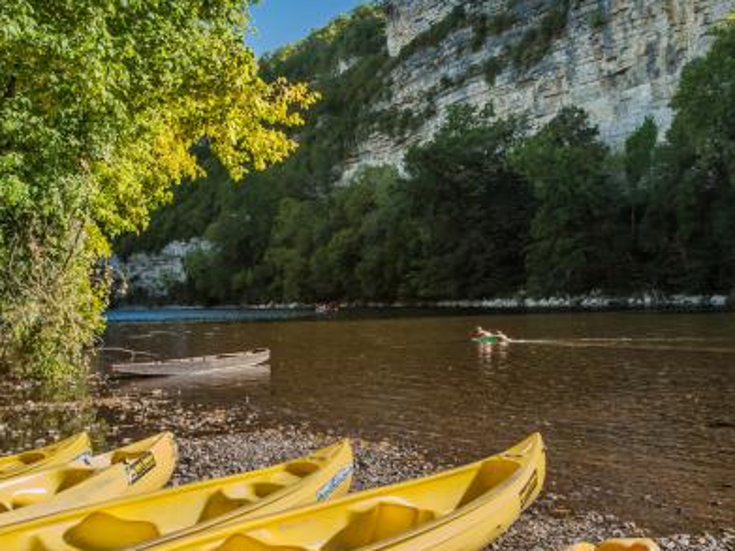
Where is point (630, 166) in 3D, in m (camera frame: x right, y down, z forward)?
(22.39, -9.22, 60.51)

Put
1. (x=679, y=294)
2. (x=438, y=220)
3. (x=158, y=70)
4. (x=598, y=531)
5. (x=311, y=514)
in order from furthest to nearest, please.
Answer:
(x=438, y=220)
(x=679, y=294)
(x=158, y=70)
(x=598, y=531)
(x=311, y=514)

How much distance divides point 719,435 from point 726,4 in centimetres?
6202

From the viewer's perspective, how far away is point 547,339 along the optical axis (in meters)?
28.1

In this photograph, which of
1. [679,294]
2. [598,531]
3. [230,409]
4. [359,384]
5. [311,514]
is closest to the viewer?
[311,514]

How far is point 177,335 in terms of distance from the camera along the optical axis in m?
40.9

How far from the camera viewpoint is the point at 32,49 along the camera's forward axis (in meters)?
9.51

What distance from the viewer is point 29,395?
1680 cm

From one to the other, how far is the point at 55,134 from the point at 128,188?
5.81 metres

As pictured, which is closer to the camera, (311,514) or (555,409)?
(311,514)

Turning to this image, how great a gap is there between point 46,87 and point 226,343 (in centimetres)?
2407

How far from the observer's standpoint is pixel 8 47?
371 inches

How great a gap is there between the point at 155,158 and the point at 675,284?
4539 cm

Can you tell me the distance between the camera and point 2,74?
33.3ft

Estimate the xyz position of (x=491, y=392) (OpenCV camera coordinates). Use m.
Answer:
(2.85, 2.68, 16.19)

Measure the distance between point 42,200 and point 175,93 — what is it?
4233mm

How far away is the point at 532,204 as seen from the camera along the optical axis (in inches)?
2620

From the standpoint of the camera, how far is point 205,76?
1399 centimetres

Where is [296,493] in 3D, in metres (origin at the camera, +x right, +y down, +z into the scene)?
(-0.64, 1.97, 6.38)

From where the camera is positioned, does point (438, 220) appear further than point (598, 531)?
Yes

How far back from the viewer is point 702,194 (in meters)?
53.8

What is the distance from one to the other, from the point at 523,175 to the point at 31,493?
63.5 metres

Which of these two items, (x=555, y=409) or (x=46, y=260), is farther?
(x=46, y=260)
